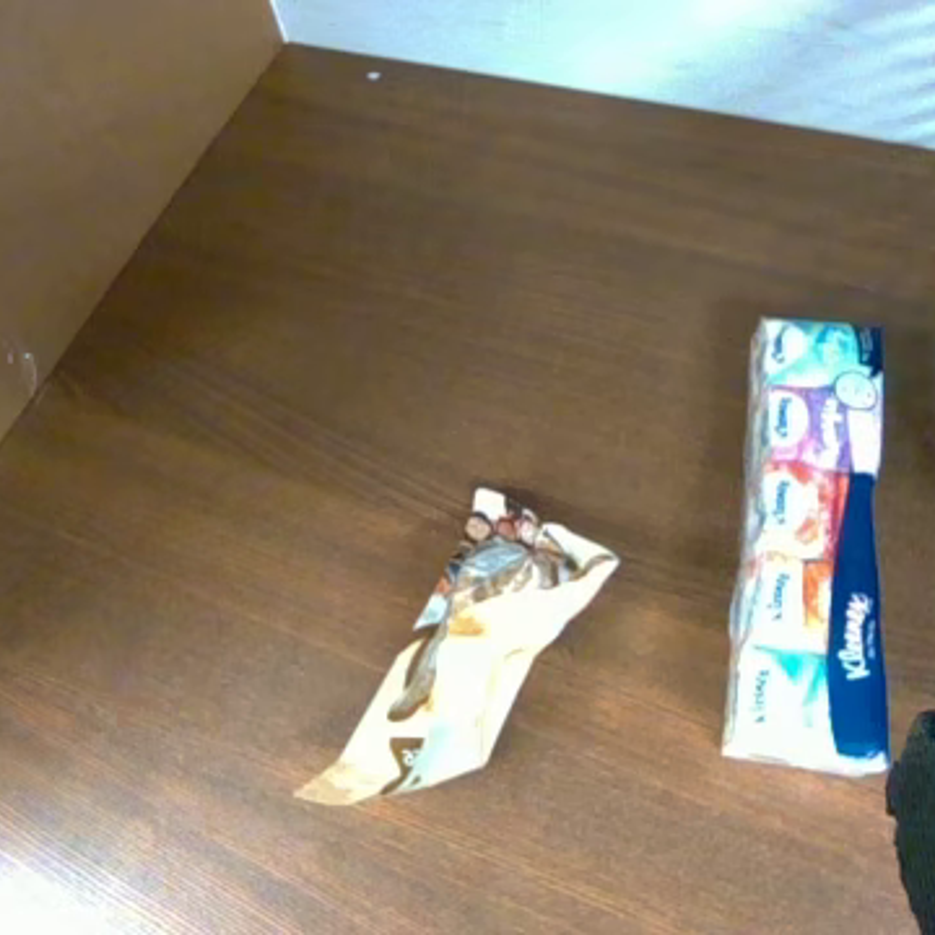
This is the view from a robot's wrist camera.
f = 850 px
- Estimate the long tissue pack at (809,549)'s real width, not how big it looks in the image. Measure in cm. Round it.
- I'd put it at 7 cm.
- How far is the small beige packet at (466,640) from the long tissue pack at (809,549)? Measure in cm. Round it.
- Best guess: 19 cm.
